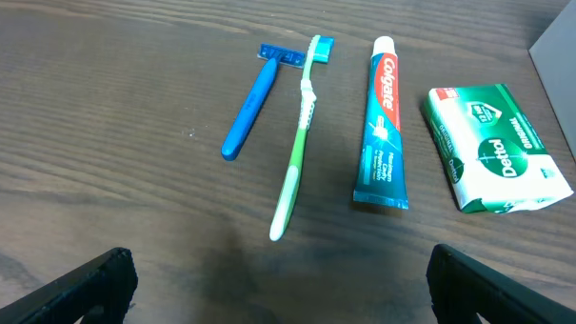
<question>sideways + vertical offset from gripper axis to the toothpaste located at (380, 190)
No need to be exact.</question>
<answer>Right: 68 mm, down: 35 mm.</answer>
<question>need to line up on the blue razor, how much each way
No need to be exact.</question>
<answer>Right: 5 mm, up: 31 mm.</answer>
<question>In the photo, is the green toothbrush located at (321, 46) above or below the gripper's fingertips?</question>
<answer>Above.</answer>
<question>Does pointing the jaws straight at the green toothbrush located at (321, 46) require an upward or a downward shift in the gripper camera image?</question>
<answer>Up.</answer>
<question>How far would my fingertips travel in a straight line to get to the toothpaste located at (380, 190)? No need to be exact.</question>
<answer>122 mm.</answer>
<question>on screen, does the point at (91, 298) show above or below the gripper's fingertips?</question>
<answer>Below.</answer>
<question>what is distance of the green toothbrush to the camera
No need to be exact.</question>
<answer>266 mm.</answer>
